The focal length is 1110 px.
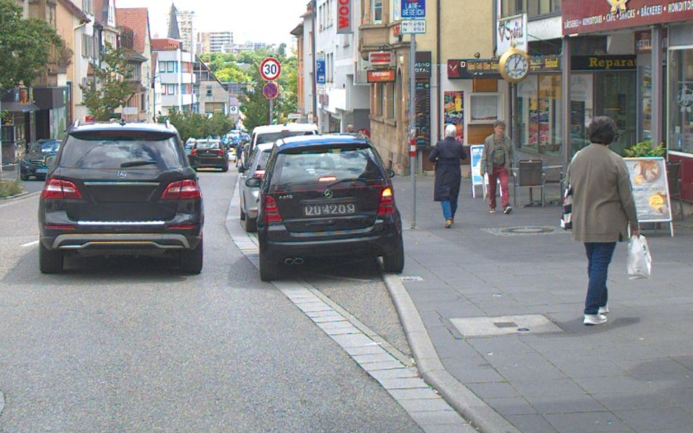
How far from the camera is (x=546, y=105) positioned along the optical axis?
36.2 m

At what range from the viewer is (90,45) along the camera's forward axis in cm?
7525

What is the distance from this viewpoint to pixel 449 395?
7009 mm

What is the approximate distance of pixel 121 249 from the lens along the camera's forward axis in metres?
12.0

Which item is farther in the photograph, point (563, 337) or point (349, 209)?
point (349, 209)

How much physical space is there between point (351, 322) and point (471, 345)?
166 cm

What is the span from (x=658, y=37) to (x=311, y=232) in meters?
9.28

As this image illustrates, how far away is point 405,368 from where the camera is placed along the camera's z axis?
7.96m

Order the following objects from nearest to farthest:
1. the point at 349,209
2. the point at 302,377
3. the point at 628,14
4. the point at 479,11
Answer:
the point at 302,377, the point at 349,209, the point at 628,14, the point at 479,11

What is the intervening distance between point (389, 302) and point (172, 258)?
3.24 metres

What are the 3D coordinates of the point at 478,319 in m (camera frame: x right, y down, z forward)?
(1.10, 0.81, 9.42)

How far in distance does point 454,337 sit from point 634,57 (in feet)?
55.5

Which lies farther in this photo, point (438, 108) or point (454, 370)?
point (438, 108)

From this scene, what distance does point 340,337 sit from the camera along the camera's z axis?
9109mm

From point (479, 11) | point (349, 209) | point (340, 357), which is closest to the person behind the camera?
point (340, 357)

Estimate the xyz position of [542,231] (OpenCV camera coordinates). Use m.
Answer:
(2.95, 0.22, 17.05)

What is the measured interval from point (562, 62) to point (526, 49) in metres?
3.46

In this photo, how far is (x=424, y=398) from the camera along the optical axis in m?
7.02

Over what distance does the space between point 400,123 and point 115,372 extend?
30466 mm

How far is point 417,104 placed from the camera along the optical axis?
35.6m

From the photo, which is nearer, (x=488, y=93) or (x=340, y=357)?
(x=340, y=357)

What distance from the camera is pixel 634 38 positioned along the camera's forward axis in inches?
947

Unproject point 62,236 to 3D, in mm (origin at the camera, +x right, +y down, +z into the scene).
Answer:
(-3065, 208, 11874)
